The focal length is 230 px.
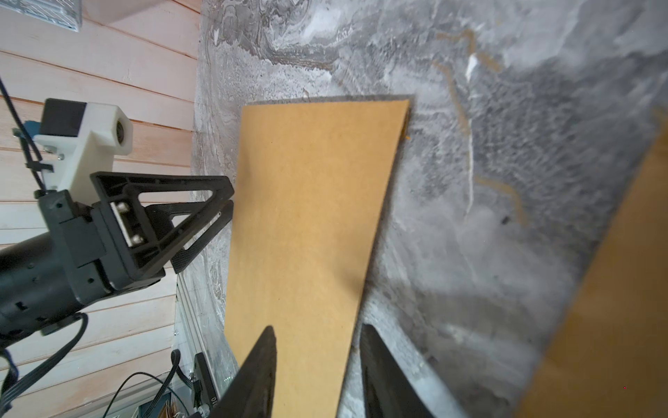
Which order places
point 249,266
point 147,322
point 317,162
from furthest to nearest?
point 147,322 > point 249,266 > point 317,162

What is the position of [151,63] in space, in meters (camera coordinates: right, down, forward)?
(-0.269, -0.212, 0.372)

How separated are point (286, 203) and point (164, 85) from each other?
376 mm

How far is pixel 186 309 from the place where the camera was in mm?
459

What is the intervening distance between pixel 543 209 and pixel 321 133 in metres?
0.102

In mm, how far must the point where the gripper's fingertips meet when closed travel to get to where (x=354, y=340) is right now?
35

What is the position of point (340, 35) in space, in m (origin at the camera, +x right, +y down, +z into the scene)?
(0.011, -0.087, 0.128)

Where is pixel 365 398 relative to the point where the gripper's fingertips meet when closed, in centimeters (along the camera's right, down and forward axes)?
(1.7, 1.8, -0.6)

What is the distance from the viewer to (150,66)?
372mm

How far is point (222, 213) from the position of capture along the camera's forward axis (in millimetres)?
237

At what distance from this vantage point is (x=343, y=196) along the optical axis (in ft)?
0.406

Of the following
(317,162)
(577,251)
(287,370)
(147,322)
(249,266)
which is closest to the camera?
(577,251)

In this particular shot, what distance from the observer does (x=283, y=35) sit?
173 mm

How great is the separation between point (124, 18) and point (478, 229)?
50.0 centimetres

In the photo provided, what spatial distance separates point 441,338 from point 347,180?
7.5cm

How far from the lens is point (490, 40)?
0.075 m

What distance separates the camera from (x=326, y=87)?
0.136 m

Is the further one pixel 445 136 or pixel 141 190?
pixel 141 190

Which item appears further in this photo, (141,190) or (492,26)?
(141,190)

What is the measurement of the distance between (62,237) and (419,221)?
18.8 cm

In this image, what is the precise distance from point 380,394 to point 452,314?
3.7 centimetres

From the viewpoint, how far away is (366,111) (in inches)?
4.32

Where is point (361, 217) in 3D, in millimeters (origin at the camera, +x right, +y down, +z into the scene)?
(20, 5, 115)

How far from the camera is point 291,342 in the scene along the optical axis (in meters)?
0.163

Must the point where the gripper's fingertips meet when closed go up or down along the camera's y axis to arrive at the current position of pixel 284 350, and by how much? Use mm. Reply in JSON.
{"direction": "down", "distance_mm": 49}

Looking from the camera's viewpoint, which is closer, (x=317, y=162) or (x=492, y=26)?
(x=492, y=26)

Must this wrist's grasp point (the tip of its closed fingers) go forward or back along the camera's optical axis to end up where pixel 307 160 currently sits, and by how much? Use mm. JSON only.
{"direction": "forward", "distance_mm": 52}
